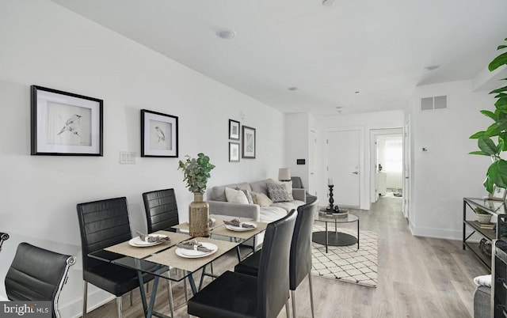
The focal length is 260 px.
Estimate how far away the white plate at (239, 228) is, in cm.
200.6
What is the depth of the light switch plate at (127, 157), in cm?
248.5
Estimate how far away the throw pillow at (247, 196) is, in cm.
381.1
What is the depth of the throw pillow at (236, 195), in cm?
353.7
